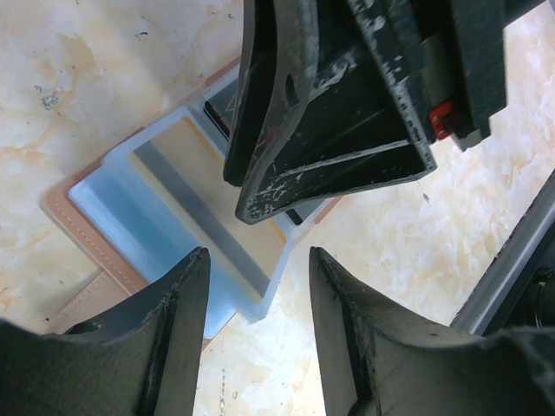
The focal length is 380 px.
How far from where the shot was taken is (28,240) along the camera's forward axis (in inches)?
6.17

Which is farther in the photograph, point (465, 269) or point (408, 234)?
point (465, 269)

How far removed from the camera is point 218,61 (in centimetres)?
20.8

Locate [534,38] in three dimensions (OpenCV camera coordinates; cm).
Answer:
(24.9, -16.5, 37.3)

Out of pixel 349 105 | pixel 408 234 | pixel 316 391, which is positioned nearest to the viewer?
pixel 349 105

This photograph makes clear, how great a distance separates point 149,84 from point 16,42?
6.0cm

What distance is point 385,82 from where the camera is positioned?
102 mm

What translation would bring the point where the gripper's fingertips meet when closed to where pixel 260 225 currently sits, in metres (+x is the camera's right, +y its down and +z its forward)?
(-0.001, -0.010, 0.050)

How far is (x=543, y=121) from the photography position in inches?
14.47

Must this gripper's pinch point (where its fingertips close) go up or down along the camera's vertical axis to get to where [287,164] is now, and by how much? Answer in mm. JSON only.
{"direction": "up", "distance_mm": 35}

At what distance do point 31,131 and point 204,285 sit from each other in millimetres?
110

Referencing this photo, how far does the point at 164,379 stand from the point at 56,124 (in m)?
0.141

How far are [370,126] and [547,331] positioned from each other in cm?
10.2

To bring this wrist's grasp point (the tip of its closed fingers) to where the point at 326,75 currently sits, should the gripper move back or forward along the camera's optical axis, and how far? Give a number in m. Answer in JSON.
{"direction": "back", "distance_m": 0.053}

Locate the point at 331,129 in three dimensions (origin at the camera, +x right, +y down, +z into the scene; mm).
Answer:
(18, -27, 128)

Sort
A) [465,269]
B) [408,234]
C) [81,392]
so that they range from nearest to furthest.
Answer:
[81,392], [408,234], [465,269]

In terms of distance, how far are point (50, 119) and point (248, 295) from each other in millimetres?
123

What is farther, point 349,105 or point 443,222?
point 443,222

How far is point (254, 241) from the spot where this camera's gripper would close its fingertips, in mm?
45

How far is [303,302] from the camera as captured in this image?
223 millimetres

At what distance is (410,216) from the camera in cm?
27.1

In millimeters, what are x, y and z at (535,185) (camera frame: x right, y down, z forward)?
(236, -20, 352)

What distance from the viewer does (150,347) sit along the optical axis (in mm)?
65

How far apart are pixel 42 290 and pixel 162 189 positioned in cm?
6.9

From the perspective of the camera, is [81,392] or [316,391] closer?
[81,392]

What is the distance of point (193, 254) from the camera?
132 mm

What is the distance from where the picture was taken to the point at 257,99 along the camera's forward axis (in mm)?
142
